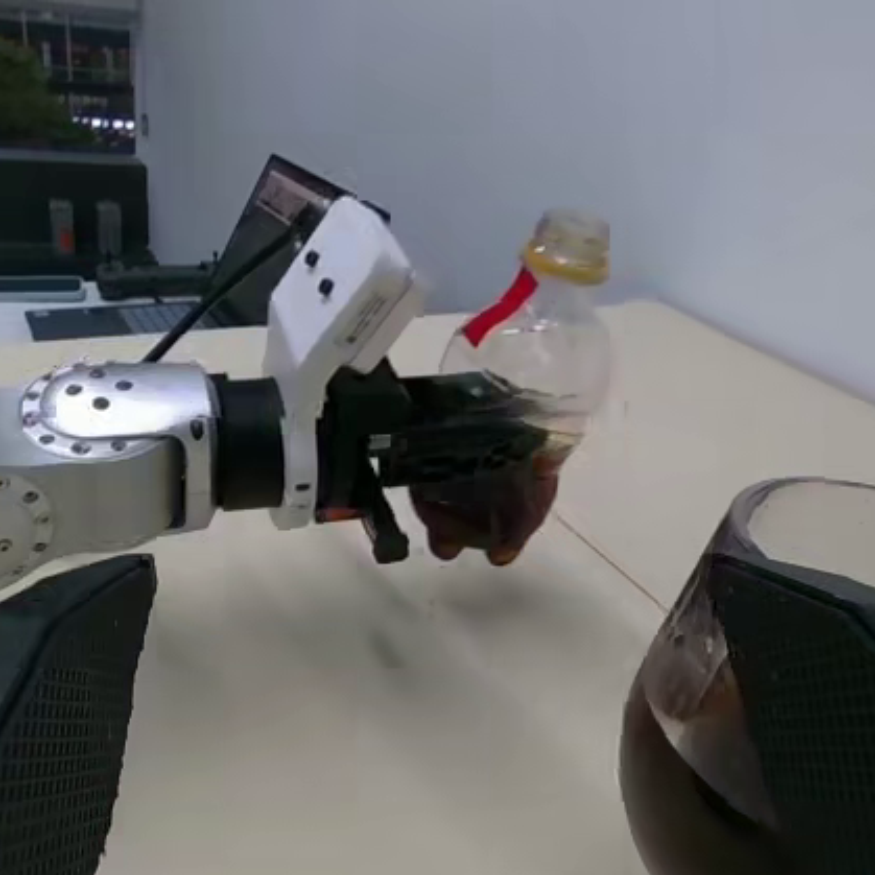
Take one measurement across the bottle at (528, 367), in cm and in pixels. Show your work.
Physical size ≈ 15.6 cm
Endpoints: (436, 555), (601, 219)
Size in the image = √((601 - 436)² + (555 - 219)²) = 374 px
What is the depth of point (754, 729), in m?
0.09
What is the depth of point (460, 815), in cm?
29.9
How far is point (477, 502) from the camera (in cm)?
35.2
